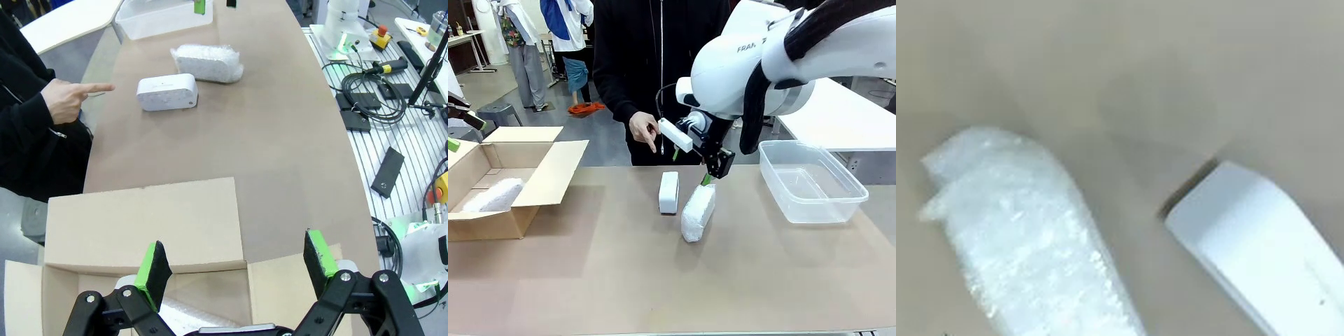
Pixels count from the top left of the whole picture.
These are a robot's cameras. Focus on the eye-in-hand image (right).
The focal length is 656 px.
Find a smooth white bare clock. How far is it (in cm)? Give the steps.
Location: (1275, 264)
Edge pixels: (1241, 306), (1319, 233)
Apparent span = sqrt((1319 - 1241)^2 + (306 - 233)^2) = 107 px
Actual span: about 5.2 cm
Depth = focal length * actual span / apparent span = 656 * 5.2 / 107 = 31.9 cm
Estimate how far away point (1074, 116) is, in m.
0.333
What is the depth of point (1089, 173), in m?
0.343
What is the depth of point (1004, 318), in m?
0.267
